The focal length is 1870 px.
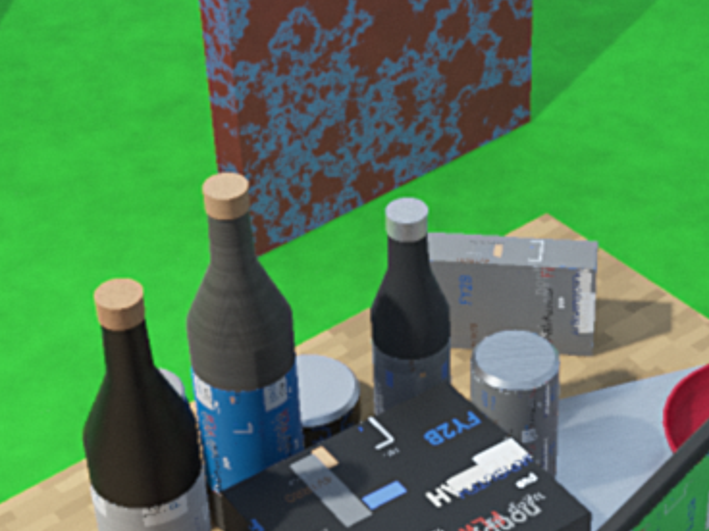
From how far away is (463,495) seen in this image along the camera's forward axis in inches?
51.18

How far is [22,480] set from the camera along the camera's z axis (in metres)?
2.54

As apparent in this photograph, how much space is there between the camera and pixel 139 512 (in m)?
1.23

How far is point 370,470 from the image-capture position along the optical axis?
1324mm

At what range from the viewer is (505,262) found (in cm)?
151.1

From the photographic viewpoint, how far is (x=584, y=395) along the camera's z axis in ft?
4.99
